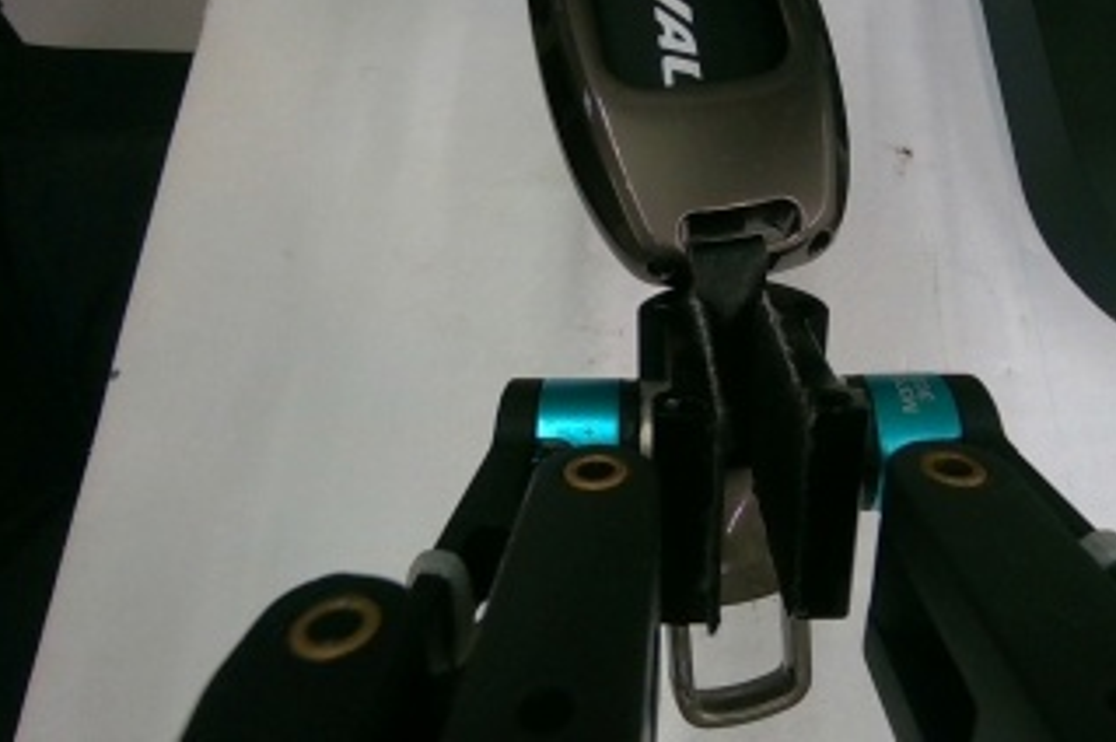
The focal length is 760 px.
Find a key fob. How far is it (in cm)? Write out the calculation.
Location: (680, 33)
Opposite edges: (551, 100), (835, 60)
Apparent size = √((835 − 551)² + (100 − 60)²) = 287 px
True size ≈ 3.4 cm
Depth = focal length × true size ÷ apparent size = 760 × 3.4 ÷ 287 = 9.0 cm
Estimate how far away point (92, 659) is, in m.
0.20
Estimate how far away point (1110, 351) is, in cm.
26.5
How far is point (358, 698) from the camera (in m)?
0.05
